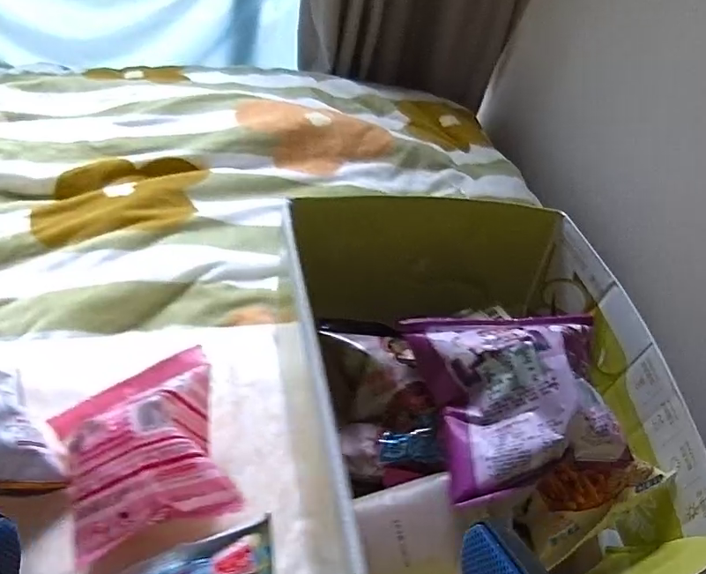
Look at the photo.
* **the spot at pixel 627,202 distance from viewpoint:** 0.987 meters.
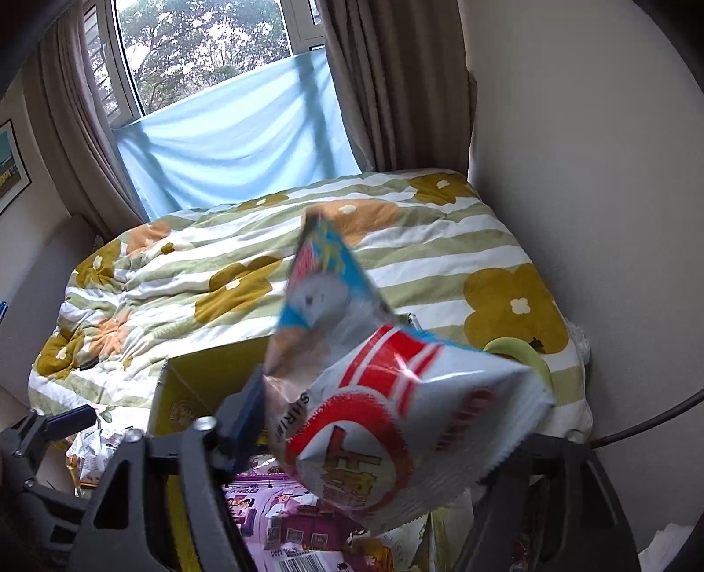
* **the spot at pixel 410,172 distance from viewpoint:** 0.993 meters.
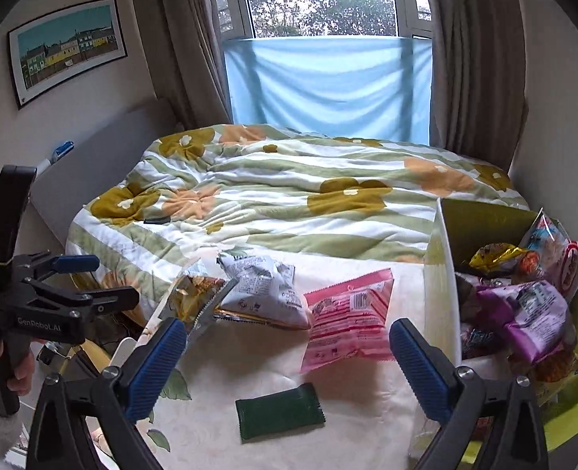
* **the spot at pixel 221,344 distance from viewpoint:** 0.281 meters.
